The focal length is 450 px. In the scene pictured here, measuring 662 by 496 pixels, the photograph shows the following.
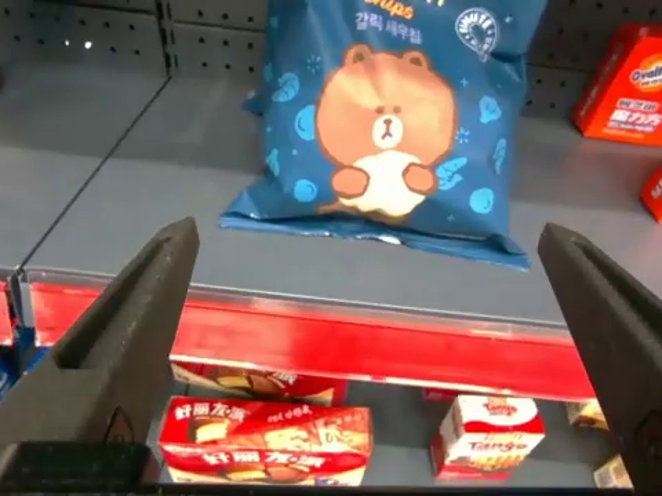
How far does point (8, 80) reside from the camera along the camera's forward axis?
1.447 ft

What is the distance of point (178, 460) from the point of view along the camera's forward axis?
536mm

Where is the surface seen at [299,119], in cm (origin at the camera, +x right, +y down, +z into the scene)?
(-1.9, -7.9, 27.8)

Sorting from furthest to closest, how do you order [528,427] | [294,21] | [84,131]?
[528,427] → [84,131] → [294,21]

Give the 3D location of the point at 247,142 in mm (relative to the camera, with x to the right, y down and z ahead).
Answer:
(-73, -93, 399)

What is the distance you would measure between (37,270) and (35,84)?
0.264 metres

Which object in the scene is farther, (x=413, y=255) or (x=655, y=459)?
(x=413, y=255)

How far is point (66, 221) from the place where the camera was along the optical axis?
31.0 cm

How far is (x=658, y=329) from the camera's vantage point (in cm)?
8.8

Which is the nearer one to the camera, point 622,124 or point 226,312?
point 226,312

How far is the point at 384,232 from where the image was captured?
32.3cm

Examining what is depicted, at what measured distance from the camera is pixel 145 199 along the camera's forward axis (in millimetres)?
332

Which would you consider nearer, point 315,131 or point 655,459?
point 655,459

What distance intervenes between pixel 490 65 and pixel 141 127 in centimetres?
29.3

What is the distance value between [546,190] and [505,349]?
0.181 m

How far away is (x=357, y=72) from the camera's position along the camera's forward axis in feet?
0.871

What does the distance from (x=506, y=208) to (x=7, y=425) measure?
0.302 metres

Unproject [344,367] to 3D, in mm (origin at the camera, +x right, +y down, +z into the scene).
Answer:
(8, 76, 289)

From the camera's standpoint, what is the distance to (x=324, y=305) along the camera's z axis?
0.276 m

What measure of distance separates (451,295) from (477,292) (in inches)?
0.75

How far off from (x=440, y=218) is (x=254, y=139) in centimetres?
18.8

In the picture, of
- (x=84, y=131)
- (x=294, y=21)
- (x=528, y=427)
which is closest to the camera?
(x=294, y=21)

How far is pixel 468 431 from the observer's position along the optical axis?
538 millimetres
